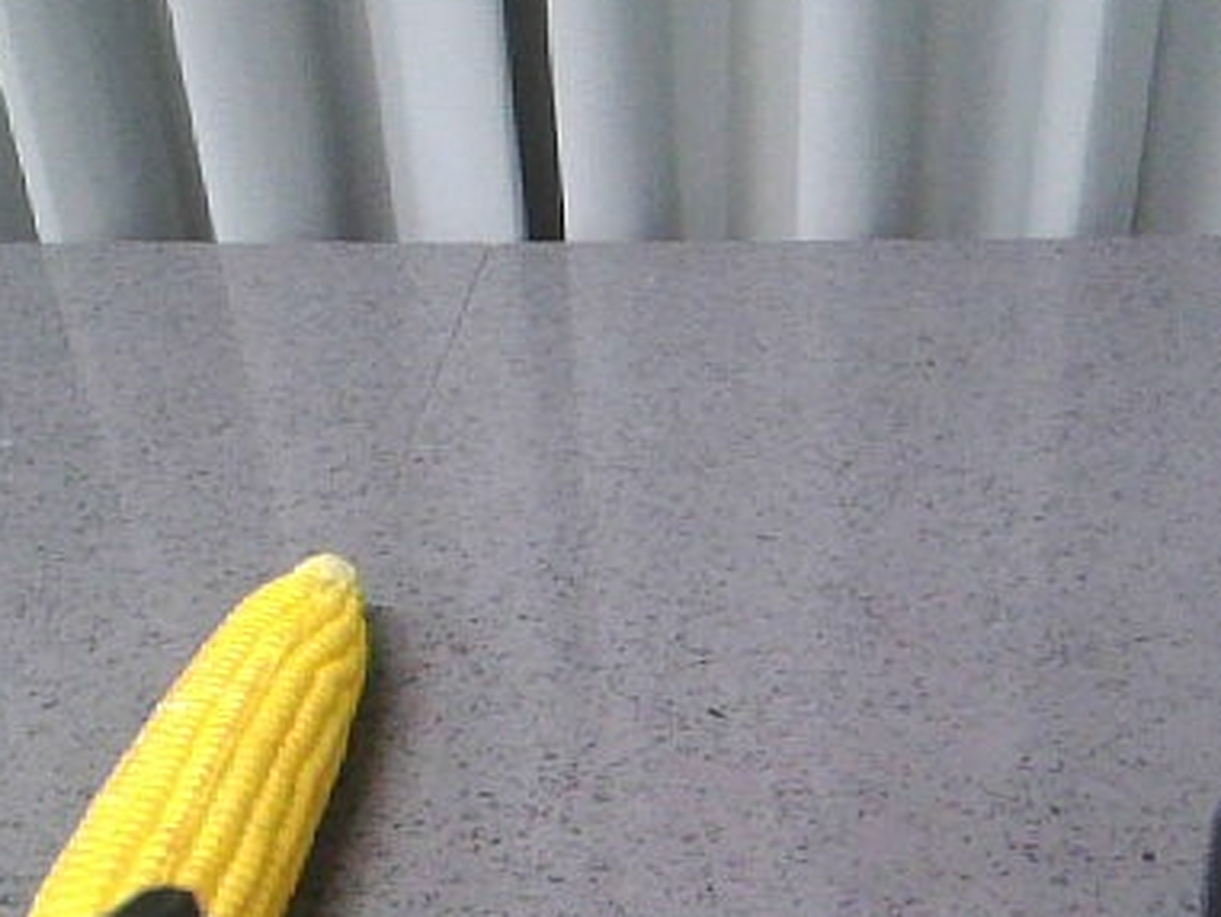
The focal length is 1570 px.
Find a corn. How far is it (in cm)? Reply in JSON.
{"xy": [209, 803], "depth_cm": 36.3}
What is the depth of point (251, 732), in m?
0.39
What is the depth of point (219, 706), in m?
0.39
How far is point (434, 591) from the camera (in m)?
0.52
